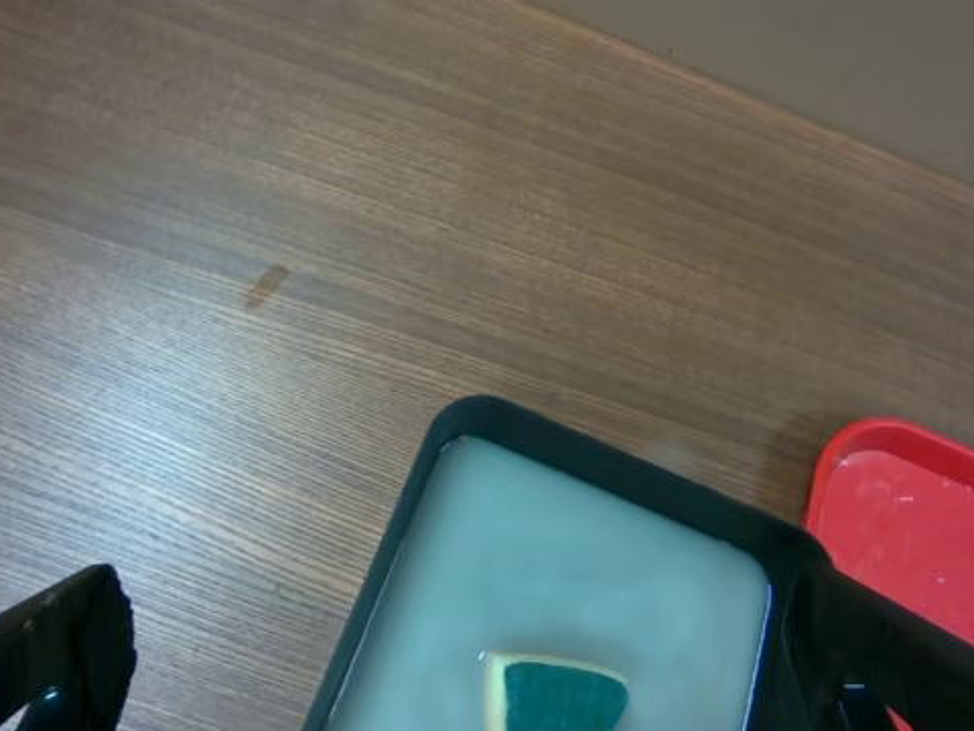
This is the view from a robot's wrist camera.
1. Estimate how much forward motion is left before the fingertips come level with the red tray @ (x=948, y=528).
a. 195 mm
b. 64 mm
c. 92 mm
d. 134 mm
a. 195 mm
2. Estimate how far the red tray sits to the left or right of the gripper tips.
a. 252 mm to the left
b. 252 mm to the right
b. 252 mm to the right
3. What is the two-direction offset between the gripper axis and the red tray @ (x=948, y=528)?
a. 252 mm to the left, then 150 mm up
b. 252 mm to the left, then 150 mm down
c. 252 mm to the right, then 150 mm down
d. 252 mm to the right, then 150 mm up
c. 252 mm to the right, then 150 mm down
